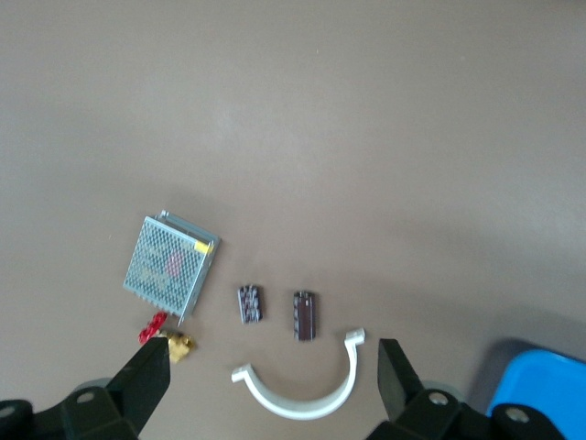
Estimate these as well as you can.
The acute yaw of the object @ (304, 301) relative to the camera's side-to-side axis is 89 deg.
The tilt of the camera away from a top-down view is 12 deg.
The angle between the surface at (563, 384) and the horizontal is 0 deg.
